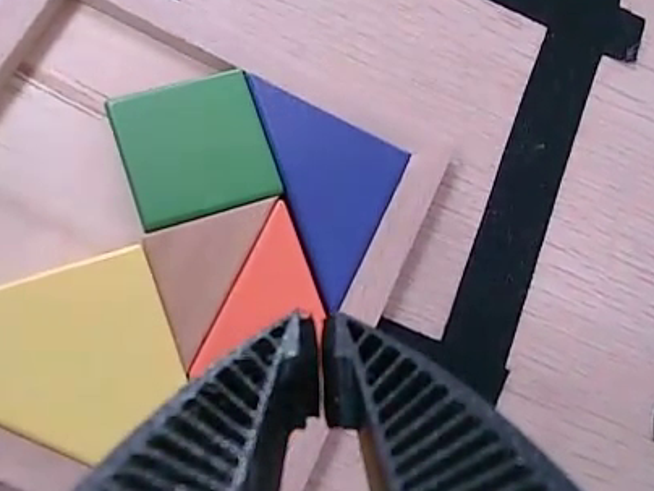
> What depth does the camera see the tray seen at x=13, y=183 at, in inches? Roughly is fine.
Somewhere near 7 in.
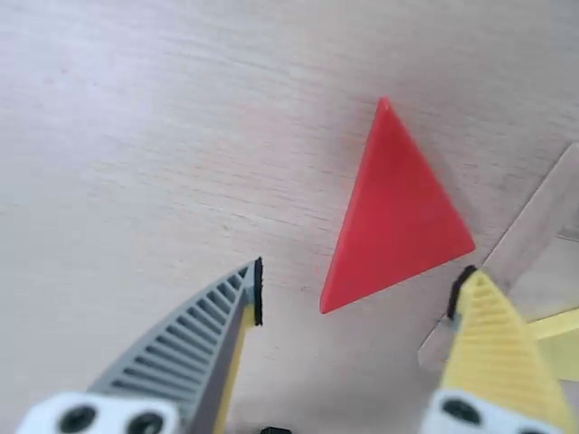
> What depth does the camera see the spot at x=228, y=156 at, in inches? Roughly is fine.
Somewhere near 6 in.
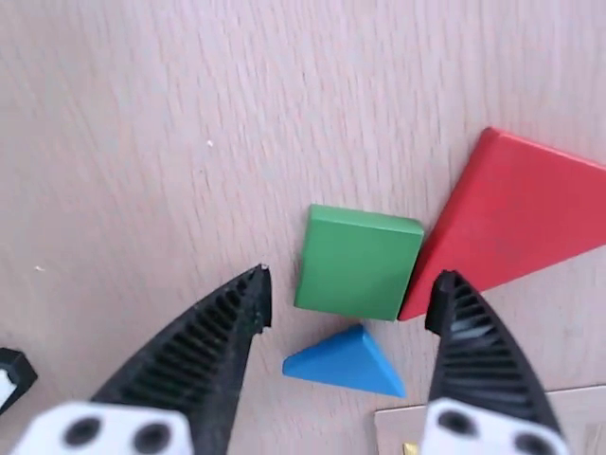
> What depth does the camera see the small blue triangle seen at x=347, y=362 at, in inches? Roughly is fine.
Somewhere near 6 in.
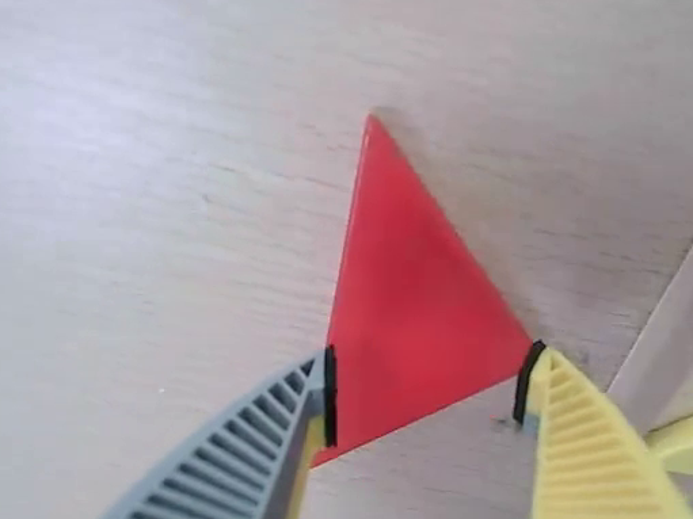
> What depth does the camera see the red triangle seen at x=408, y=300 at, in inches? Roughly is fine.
Somewhere near 6 in.
